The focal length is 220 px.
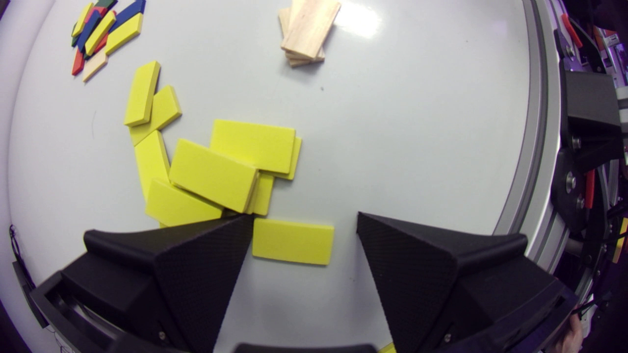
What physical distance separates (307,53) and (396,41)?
57 mm

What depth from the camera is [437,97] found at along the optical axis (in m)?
0.111

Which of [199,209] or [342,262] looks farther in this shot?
[342,262]

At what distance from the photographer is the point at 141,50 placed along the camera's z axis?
0.118m

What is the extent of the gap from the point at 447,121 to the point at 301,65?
90mm

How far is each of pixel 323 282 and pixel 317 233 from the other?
35 millimetres

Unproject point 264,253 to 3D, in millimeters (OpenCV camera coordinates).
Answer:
(-22, 50, 111)

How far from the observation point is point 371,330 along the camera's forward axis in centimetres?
11.5

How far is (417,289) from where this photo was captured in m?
0.059

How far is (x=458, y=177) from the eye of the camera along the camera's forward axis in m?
0.111

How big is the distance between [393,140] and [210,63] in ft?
0.374

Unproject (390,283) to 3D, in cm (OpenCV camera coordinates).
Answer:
(3.6, 5.1, 7.8)

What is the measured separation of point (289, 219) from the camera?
11.6 cm

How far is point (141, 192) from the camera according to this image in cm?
11.9

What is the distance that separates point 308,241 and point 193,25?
0.153m

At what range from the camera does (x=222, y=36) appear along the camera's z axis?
0.115 meters

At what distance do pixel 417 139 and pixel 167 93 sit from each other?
149 mm

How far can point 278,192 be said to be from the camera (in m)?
0.115

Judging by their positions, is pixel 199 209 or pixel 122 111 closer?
pixel 199 209

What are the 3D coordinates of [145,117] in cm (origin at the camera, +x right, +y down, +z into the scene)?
(-9.6, -2.6, 10.8)

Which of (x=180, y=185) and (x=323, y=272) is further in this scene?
(x=323, y=272)
